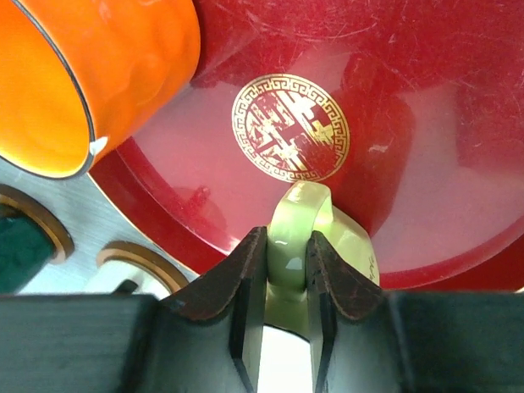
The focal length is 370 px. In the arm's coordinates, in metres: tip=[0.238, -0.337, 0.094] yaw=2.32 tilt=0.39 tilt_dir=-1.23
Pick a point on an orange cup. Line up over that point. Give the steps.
Orange cup: pixel (63, 60)
Going straight down, the gripper lands at: (285, 235)
Error right in the picture: about -0.070 m
Error up in the picture: about 0.069 m
Picture right, in the arm's axes = (cos(yaw), sin(yaw)) = (cos(2.32), sin(2.32)) = (-0.681, 0.732)
Picture up, in the arm's axes = (-sin(yaw), cos(yaw)) = (-0.732, -0.681)
Move = error right * picture right + error up * picture up = -0.070 * (-0.681, 0.732) + 0.069 * (-0.732, -0.681) = (-0.003, -0.098) m
New position = tip + move = (0.238, -0.337) + (-0.003, -0.098) = (0.235, -0.435) m
Length of the move = sqrt((-0.003)^2 + (-0.098)^2) = 0.098 m
Already lined up (within 0.02 m)? 0.098 >= 0.02, so no
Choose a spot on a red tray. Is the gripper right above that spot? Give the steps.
Red tray: pixel (422, 96)
Going straight down, the gripper lands at: (285, 235)
Error right in the picture: about 0.039 m
Error up in the picture: about 0.033 m
Picture right, in the arm's axes = (cos(yaw), sin(yaw)) = (cos(2.32), sin(2.32)) = (-0.681, 0.732)
Picture up, in the arm's axes = (-sin(yaw), cos(yaw)) = (-0.732, -0.681)
Move = error right * picture right + error up * picture up = 0.039 * (-0.681, 0.732) + 0.033 * (-0.732, -0.681) = (-0.051, 0.006) m
New position = tip + move = (0.238, -0.337) + (-0.051, 0.006) = (0.187, -0.331) m
Length of the move = sqrt((-0.051)^2 + 0.006^2) = 0.051 m
Lined up (within 0.02 m)? 0.051 >= 0.02, so no
